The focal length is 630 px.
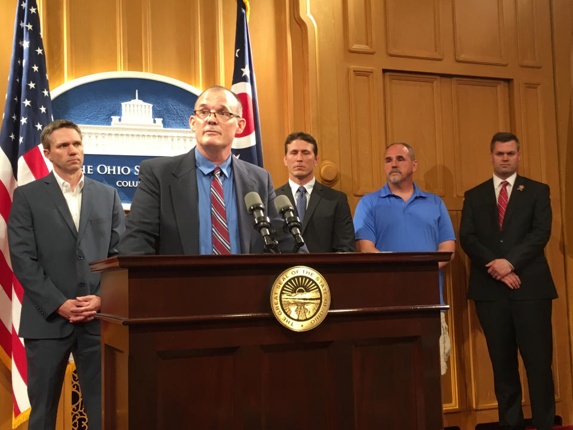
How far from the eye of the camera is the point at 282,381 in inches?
72.7

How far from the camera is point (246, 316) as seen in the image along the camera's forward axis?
1814 mm

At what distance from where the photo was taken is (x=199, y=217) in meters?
2.26

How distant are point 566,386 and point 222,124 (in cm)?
371

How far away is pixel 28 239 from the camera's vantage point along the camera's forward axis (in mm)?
3193

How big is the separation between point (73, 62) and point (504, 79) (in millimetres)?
3230

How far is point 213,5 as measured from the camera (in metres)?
4.44

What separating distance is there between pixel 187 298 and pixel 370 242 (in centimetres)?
234

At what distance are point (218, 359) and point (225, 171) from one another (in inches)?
33.3

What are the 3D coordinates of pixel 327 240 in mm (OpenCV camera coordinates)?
(231, 143, 3568)

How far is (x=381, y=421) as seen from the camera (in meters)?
1.93

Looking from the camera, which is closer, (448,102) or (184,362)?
(184,362)

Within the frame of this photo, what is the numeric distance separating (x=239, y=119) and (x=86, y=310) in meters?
1.30

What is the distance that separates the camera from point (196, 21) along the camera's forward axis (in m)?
4.38

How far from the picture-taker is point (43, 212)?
10.7 feet

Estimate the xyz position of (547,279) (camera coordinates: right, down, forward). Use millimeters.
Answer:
(1654, 410, 4004)

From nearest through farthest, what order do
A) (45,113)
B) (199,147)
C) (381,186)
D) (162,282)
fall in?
1. (162,282)
2. (199,147)
3. (45,113)
4. (381,186)

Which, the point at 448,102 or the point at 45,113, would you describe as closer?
the point at 45,113

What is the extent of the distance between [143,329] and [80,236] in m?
1.65

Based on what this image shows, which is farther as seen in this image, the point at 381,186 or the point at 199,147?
the point at 381,186

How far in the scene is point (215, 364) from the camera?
5.89 feet

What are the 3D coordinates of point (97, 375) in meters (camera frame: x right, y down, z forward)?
(-0.94, 0.80, 3.14)

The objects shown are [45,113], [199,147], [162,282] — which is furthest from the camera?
[45,113]
